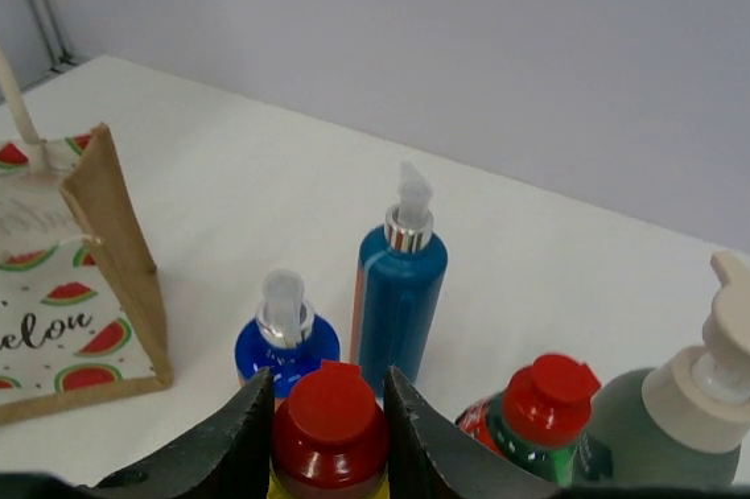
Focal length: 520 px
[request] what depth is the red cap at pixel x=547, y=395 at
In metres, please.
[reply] About 0.179 metres.
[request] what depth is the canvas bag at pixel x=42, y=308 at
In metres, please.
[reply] About 0.312 metres.
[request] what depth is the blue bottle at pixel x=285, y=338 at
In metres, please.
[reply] About 0.249 metres.
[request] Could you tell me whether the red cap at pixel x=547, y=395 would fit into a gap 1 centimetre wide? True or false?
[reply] False.
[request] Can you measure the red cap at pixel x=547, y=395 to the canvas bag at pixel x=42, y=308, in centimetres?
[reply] About 28.8 centimetres.
